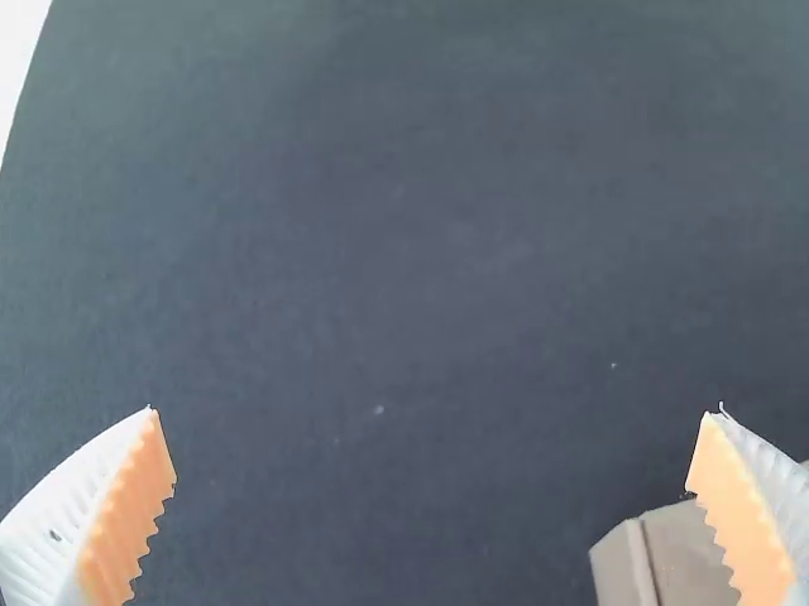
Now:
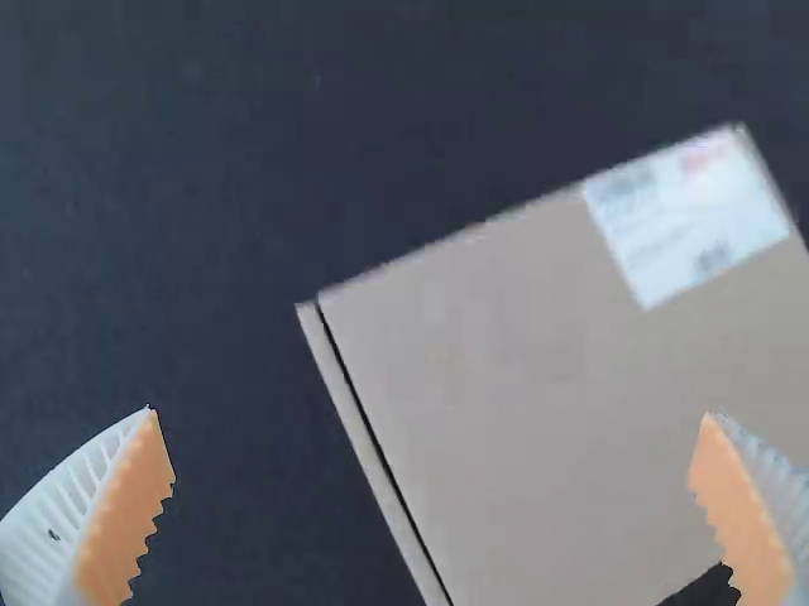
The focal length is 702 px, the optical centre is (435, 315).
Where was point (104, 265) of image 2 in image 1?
[394, 411]
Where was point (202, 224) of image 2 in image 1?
[498, 397]
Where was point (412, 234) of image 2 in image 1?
[675, 442]
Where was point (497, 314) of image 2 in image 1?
hidden
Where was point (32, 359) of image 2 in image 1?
[301, 478]
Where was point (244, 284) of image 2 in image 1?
[530, 460]
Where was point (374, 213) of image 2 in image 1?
[648, 419]
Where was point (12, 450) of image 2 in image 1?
[261, 555]
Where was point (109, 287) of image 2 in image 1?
[397, 433]
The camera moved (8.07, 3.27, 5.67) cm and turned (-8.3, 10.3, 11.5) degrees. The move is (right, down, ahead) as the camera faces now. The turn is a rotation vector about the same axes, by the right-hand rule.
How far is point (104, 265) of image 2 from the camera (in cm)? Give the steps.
Match in image 1: (394, 411)
Lens distortion: too large to triangulate
Depth by eye: about 30.8 cm
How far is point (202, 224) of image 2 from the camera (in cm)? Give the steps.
Match in image 1: (498, 397)
Lens distortion: too large to triangulate
Depth by eye: about 31.6 cm
